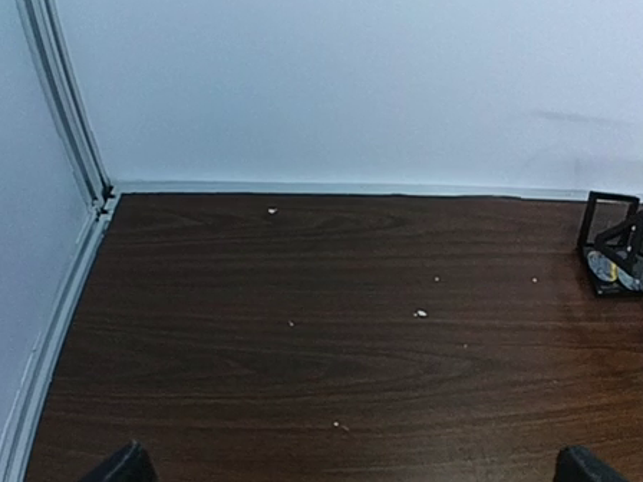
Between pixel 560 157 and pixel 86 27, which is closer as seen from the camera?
pixel 86 27

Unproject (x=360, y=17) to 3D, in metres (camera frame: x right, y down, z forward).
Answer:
(0.039, -0.232, 0.465)

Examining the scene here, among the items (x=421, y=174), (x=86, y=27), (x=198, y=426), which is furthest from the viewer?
(x=421, y=174)

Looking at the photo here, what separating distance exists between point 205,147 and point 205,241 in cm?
13.0

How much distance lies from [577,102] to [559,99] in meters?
0.027

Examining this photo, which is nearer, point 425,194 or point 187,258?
point 187,258

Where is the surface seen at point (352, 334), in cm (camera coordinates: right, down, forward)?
(2.9, 8.9, 45.1)

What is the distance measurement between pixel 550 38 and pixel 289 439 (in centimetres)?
48.9

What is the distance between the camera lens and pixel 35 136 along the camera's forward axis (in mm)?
475

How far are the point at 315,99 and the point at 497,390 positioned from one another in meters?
0.368

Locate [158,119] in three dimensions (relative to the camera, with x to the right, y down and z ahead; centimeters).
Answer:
(-20.1, -14.7, 55.9)

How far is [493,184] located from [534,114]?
117mm

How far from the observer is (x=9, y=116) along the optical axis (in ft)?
1.385

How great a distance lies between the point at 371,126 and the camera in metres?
0.562

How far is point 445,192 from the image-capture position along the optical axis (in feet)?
1.962

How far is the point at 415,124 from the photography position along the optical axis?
556 mm

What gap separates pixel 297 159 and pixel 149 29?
0.241 meters

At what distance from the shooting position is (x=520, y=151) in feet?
1.888

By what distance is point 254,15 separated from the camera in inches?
18.33

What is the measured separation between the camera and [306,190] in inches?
23.66

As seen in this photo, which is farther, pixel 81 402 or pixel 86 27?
pixel 86 27

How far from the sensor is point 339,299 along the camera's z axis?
18.91 inches

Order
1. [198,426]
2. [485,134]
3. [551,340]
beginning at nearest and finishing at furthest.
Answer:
[198,426], [551,340], [485,134]
